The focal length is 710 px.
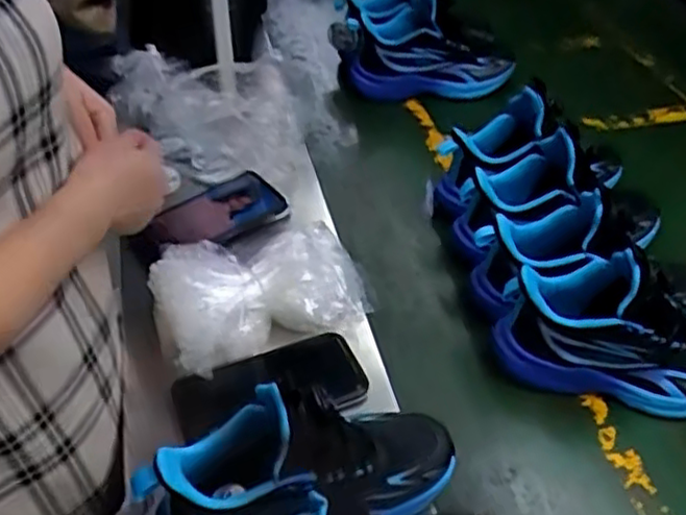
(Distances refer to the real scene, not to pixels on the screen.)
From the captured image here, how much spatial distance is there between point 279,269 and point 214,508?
26.6cm

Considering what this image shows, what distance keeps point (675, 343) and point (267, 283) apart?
1.218ft

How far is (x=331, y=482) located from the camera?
488 millimetres

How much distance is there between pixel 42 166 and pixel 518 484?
17.57 inches

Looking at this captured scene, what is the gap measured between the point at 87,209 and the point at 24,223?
46 mm

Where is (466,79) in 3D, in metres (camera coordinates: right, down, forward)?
(0.180, -0.259, 1.040)

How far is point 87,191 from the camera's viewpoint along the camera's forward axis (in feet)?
1.636

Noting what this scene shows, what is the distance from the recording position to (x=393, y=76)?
3.357ft

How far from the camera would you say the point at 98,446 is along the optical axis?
0.591 metres

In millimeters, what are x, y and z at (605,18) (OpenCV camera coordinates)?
(548, -500, 1490)

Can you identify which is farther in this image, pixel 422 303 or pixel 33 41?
pixel 422 303

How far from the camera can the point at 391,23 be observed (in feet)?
3.507

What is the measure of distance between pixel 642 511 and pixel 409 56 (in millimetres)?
668

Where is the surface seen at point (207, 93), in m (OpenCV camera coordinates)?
(-0.173, -0.210, 0.913)

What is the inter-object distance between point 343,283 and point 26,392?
1.012 feet

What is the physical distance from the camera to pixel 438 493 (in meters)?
0.550

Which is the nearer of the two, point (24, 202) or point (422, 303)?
point (24, 202)

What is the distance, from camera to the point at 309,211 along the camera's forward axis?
880 millimetres

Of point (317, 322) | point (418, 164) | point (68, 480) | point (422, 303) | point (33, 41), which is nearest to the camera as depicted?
point (33, 41)

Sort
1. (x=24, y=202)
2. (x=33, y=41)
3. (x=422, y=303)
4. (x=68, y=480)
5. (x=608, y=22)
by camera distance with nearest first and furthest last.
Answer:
1. (x=33, y=41)
2. (x=24, y=202)
3. (x=68, y=480)
4. (x=422, y=303)
5. (x=608, y=22)

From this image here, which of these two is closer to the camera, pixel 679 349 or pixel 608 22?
pixel 679 349

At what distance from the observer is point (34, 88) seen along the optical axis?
0.450 metres

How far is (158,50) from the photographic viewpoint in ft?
3.127
